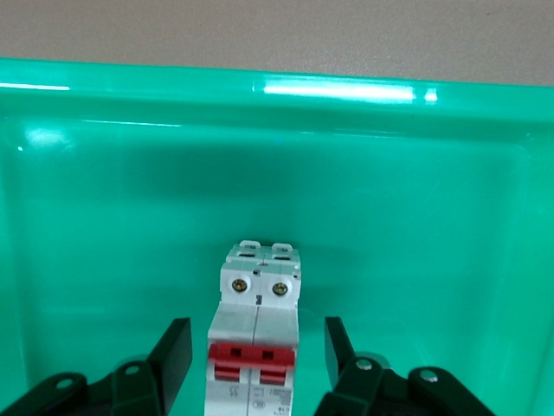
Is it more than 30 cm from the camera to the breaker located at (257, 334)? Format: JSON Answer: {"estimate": false}
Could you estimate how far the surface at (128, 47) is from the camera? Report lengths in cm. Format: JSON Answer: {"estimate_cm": 16.5}
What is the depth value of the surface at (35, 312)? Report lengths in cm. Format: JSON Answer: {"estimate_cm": 20.1}
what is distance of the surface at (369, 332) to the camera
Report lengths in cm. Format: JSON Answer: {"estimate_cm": 19.9}
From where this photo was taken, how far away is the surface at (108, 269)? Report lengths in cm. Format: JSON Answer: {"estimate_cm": 19.3}
